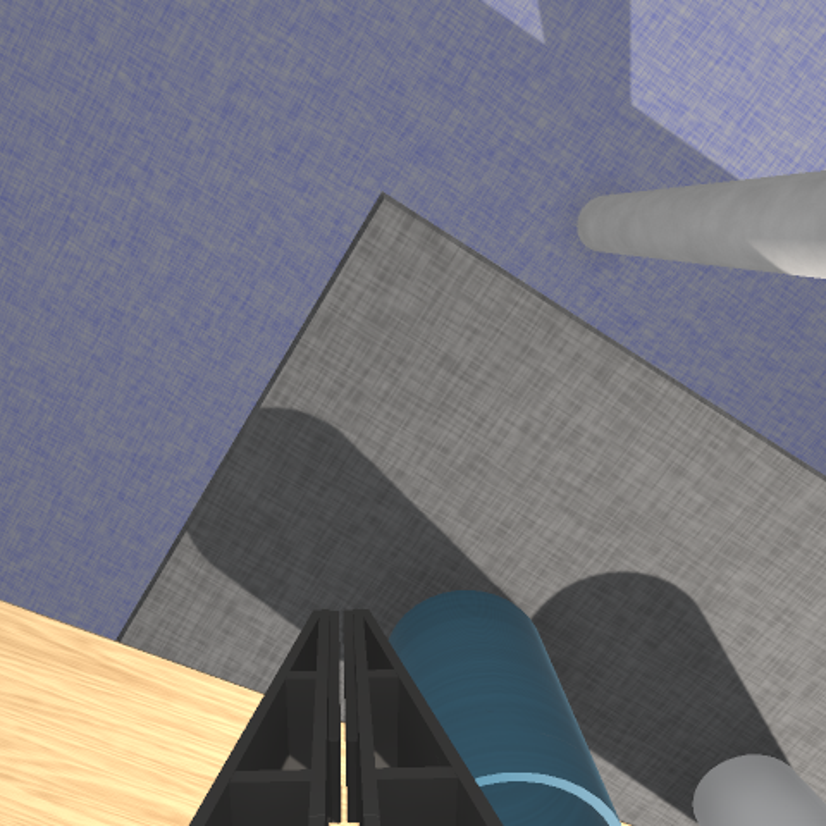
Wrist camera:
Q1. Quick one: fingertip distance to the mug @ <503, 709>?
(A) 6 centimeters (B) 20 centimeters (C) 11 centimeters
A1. (C) 11 centimeters

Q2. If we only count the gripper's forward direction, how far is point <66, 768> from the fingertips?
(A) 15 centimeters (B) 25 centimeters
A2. (A) 15 centimeters

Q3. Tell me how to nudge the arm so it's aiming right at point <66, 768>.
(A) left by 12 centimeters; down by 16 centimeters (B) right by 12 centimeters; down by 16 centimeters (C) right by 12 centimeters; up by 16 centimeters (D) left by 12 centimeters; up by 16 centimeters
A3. (A) left by 12 centimeters; down by 16 centimeters

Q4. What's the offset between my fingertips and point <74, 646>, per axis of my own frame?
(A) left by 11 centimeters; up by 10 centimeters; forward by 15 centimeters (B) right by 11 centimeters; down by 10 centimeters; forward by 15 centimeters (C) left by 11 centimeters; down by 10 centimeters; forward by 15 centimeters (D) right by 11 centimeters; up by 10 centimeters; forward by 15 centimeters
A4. (C) left by 11 centimeters; down by 10 centimeters; forward by 15 centimeters

